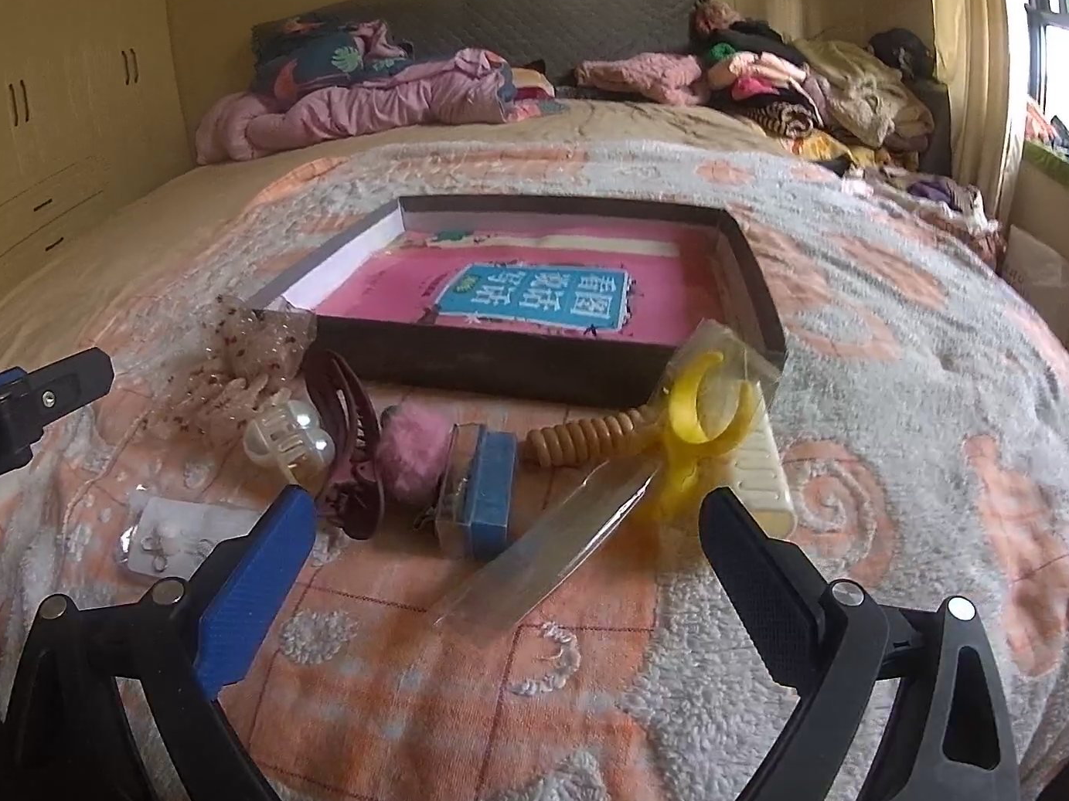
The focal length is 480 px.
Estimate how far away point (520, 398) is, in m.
0.228
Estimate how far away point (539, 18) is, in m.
1.628
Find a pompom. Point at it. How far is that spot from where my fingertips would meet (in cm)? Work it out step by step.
Where the fingertips would meet: pixel (511, 491), depth ≈ 12.9 cm
Pompom: pixel (410, 458), depth ≈ 16.8 cm
Ahead = object depth - fingertip depth = 16.8 - 12.9 = 3.9 cm
Right of the fingertips ≈ -3.6 cm
Down from the fingertips ≈ -0.1 cm
Total distance = sqrt(ahead^2 + right^2 + down^2) = sqrt(3.9^2 + (-3.6)^2 + (-0.1)^2) = 5.3 cm
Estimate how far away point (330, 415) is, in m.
0.207
